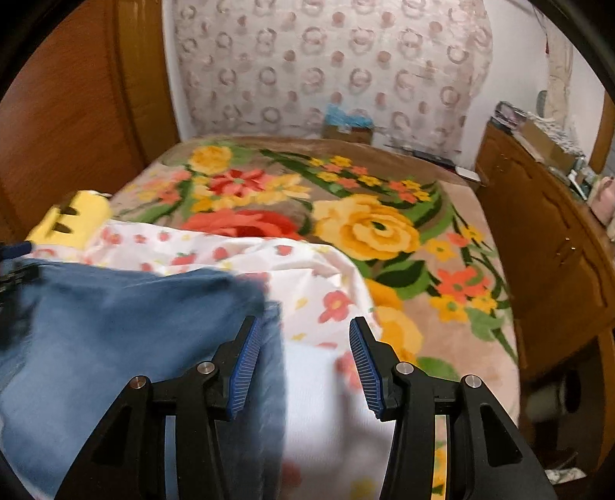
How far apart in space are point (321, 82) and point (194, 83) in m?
1.039

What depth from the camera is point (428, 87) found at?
1.208 m

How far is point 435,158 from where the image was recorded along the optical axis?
1530 mm

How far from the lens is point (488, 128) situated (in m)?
1.113

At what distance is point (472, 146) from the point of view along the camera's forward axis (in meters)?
1.398

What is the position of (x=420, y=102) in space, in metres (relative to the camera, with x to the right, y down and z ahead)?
(0.786, -1.045, 1.302)

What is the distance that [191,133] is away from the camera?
1.789 metres

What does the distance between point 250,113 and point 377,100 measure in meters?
0.956

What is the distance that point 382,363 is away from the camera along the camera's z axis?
0.082m

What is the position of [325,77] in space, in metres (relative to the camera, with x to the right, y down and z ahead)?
(0.128, -1.206, 1.349)

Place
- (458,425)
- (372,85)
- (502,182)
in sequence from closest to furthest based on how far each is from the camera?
1. (458,425)
2. (502,182)
3. (372,85)

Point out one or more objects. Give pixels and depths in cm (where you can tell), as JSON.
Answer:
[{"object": "sheet", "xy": [319, 292]}, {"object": "cardboard box", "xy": [348, 132], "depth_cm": 151.9}, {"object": "pants", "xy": [113, 327]}, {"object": "wooden cabinet", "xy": [547, 238]}]

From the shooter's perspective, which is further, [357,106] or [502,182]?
[357,106]

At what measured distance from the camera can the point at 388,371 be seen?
0.078 m

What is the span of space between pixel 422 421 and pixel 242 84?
6.530 ft

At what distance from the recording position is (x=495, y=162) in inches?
41.66

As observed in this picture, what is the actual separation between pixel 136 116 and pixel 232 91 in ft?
2.710

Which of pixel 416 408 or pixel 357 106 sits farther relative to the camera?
pixel 357 106
